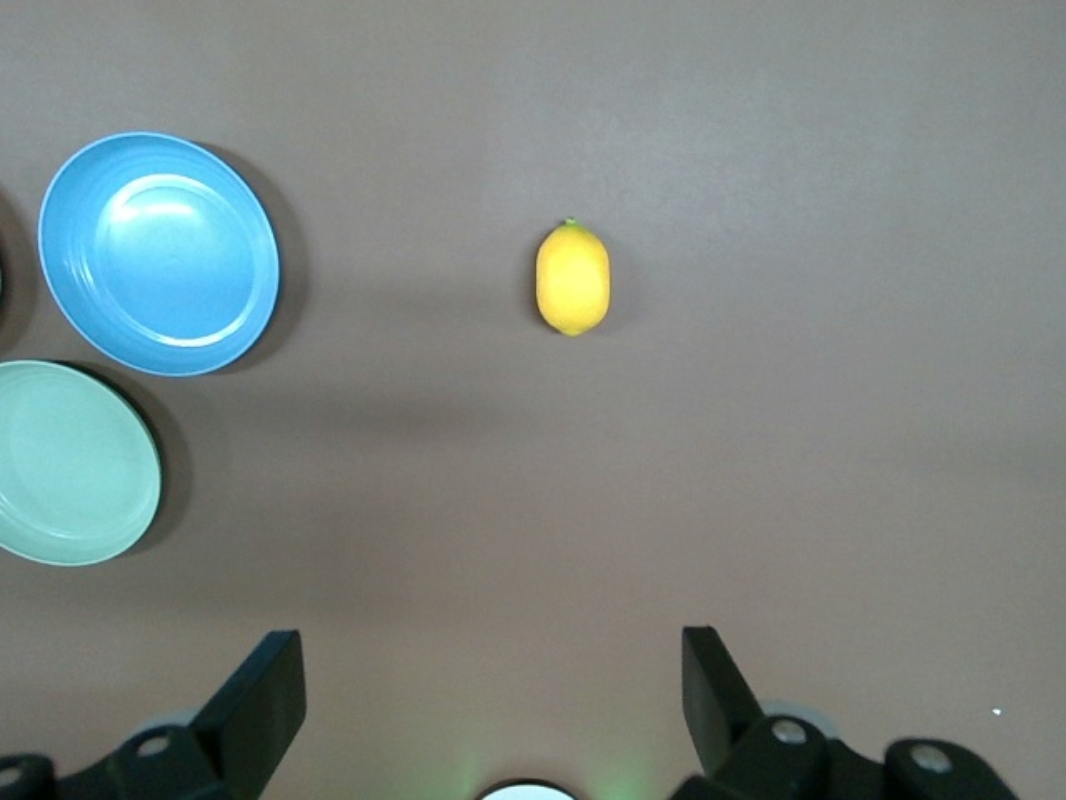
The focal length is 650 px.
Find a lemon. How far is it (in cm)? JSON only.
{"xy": [572, 257], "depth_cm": 48.9}
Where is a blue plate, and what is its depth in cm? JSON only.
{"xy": [157, 237], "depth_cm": 54.0}
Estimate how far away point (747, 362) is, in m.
0.566
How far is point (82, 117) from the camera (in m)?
0.525
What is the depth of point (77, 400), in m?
0.579
